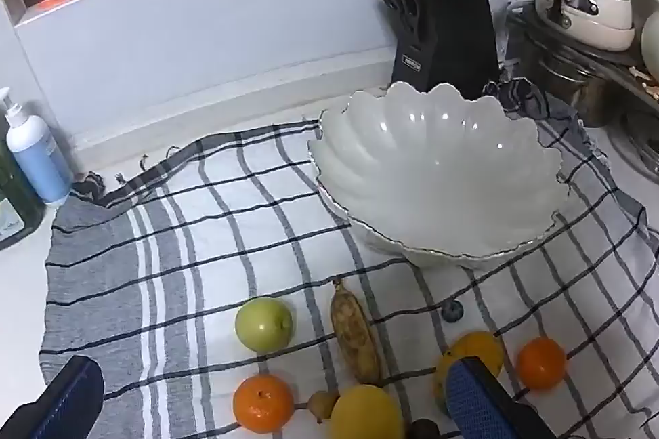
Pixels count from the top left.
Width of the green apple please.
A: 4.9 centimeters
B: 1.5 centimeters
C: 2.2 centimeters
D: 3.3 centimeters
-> A
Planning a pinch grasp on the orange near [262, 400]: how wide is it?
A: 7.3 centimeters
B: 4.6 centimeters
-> B
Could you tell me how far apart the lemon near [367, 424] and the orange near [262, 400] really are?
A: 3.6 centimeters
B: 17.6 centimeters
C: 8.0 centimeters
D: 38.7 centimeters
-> C
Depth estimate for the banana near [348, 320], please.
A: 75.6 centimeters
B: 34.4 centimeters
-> B
